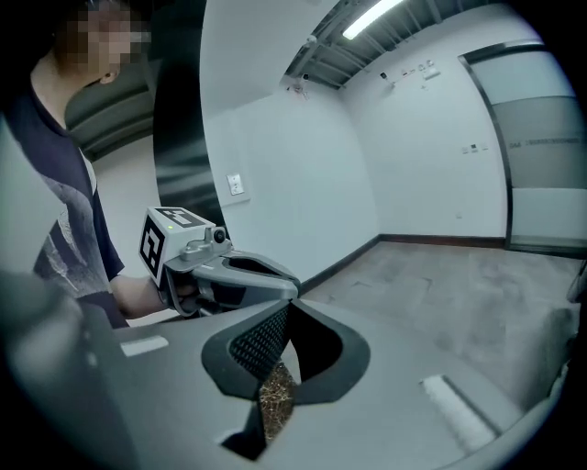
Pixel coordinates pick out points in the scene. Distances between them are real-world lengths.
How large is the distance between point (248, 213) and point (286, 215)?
17.29 inches

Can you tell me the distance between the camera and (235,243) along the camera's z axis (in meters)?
1.362

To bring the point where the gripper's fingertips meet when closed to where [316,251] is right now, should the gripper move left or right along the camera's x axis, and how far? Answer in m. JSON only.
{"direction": "right", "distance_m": 0.320}

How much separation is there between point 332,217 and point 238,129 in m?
1.624

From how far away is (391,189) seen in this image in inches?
82.02

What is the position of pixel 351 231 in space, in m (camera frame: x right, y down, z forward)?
(0.930, -0.014, 2.123)

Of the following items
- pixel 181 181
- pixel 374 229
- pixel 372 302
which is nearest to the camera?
pixel 181 181

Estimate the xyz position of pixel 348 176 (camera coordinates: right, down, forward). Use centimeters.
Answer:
(88.0, -89.8, 207.0)

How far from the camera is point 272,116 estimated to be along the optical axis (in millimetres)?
1473

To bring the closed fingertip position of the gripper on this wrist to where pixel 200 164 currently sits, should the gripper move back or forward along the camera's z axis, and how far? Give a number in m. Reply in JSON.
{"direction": "forward", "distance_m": 0.785}

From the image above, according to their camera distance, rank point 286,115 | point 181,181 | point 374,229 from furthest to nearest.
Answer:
point 374,229, point 286,115, point 181,181

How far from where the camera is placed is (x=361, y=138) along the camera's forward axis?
217.5 centimetres

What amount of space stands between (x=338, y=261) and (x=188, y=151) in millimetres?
2167

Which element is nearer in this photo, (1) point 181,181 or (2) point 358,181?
(1) point 181,181

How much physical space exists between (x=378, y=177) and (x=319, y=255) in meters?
1.806

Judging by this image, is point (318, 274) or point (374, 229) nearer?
point (318, 274)

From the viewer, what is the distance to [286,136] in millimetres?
1569

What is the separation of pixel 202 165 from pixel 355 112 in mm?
2825

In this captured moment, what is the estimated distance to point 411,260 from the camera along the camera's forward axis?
1574mm

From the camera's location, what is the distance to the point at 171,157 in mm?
785

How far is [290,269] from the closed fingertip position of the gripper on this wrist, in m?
1.590

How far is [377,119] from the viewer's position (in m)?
1.787

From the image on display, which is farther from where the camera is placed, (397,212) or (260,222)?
(397,212)

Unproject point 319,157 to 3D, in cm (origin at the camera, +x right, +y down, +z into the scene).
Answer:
(37.1, -105.6, 180.6)

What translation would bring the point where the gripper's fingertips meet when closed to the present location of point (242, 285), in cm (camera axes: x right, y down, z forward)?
(-3.6, -0.9, 0.3)

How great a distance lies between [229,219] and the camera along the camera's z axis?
4.357ft

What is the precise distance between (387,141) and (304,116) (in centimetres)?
141.6
